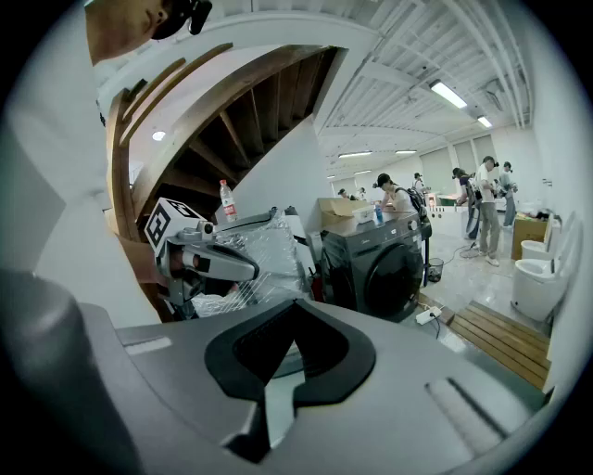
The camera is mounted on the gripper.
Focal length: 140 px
- How far from the camera would you say point column 339, row 249 is? Round it.
- 0.8 m
- Which is further off, point column 260, row 121 or point column 327, row 106?
- point column 327, row 106
- From where this photo was taken, how far away is point column 280, row 113? Round it.
- 1.4 m
- How far back from the lens is point column 288, row 238? Round it.
- 0.8 m
- Is point column 201, row 261 or point column 406, row 134 the nearer one?
- point column 201, row 261
